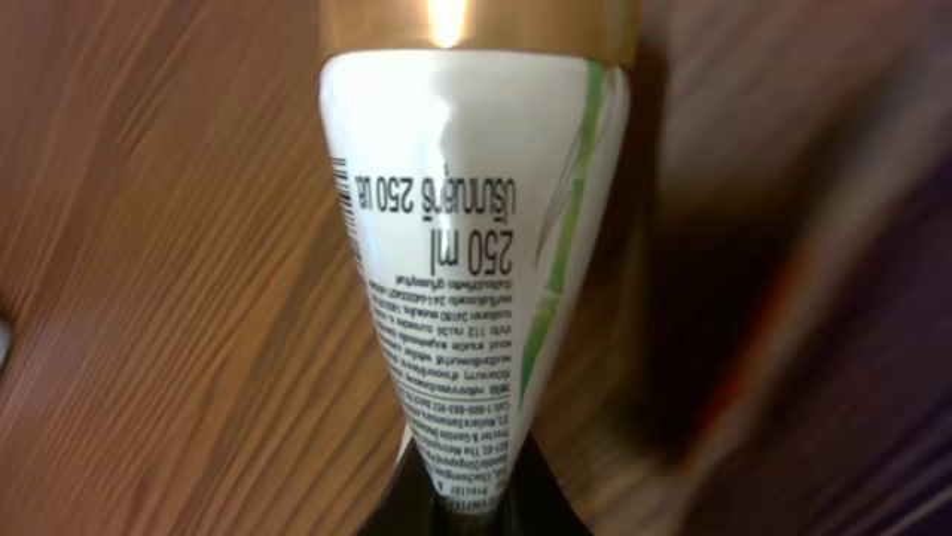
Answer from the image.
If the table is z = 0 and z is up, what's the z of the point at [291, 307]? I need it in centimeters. Measured up from the table, the point at [291, 307] is at 0.0 centimetres.
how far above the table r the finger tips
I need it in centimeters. The tool tip's height over the table is 5.4 centimetres.
